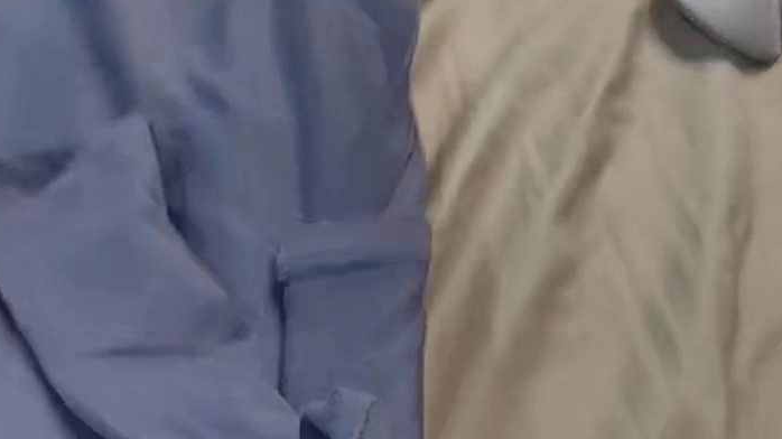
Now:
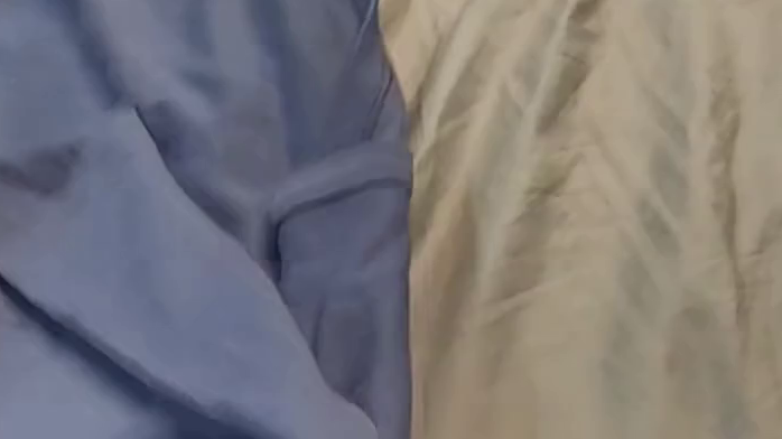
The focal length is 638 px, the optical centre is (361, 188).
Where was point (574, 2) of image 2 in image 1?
[605, 81]
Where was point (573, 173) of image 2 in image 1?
[585, 264]
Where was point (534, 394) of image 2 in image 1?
out of view
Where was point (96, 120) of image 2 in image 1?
[102, 124]
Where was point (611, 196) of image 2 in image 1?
[620, 294]
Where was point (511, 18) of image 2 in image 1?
[541, 87]
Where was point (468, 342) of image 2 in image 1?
[466, 427]
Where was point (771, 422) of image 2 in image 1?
out of view
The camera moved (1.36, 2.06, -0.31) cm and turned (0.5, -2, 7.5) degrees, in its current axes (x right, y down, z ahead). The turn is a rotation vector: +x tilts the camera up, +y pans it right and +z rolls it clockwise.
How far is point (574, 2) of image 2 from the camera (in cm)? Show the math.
Same point in image 1: (605, 81)
Lens distortion: too large to triangulate
Depth ≈ 23.9 cm
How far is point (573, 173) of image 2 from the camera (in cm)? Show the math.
Same point in image 1: (585, 264)
Lens distortion: too large to triangulate
Depth ≈ 19.0 cm
